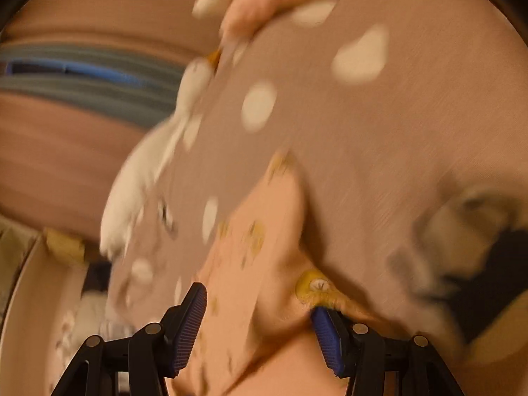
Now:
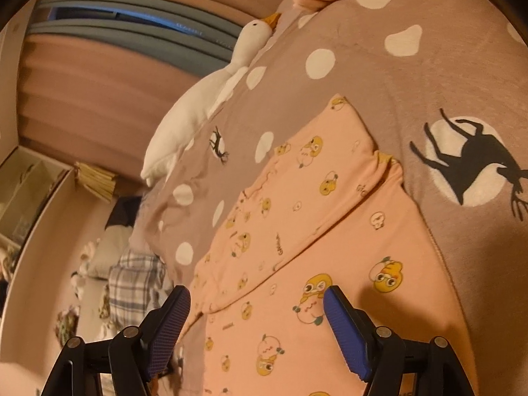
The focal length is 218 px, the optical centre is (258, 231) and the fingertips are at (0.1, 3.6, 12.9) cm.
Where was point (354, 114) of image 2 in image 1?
[296, 183]
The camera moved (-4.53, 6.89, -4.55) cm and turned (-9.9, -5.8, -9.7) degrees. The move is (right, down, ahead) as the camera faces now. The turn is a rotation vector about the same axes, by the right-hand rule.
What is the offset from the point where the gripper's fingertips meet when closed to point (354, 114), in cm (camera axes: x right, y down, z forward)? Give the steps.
Match in image 1: (296, 183)
Lens distortion: too large to triangulate
Depth by eye ≈ 18.9 cm
Right of the camera ≈ 10.2 cm
Down from the camera ≈ -12.3 cm
From the fingertips = (right, down, depth) − fingertips = (10.2, -12.3, 18.9) − (0.1, 3.6, 12.9) = (10.1, -15.9, 6.0) cm
Is that point where the fingertips would close? no
